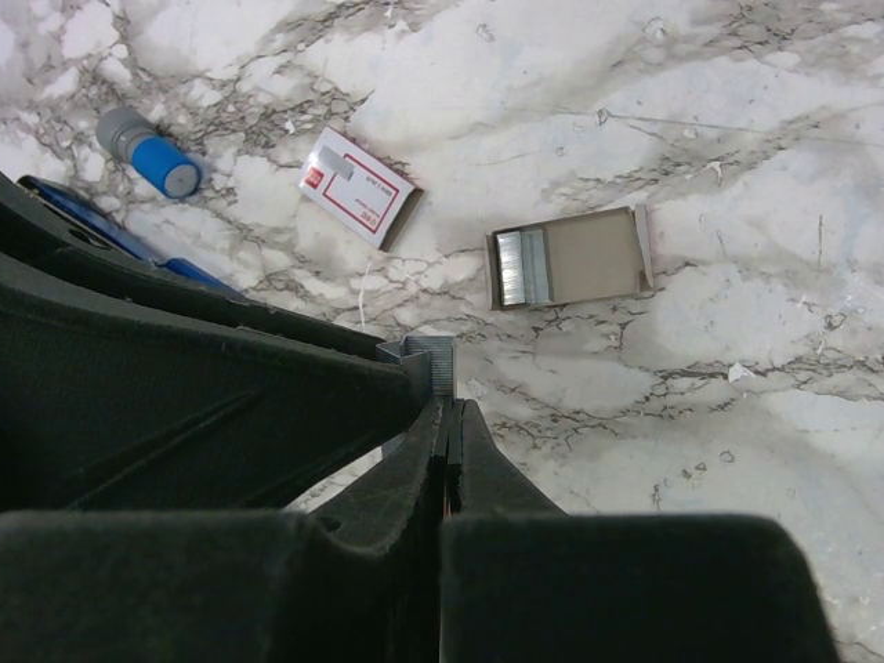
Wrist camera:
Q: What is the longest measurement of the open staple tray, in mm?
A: 77
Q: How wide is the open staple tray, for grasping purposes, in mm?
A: 40
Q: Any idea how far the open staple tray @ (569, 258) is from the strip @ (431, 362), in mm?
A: 161
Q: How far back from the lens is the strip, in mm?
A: 142
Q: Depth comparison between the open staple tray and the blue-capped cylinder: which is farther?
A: blue-capped cylinder
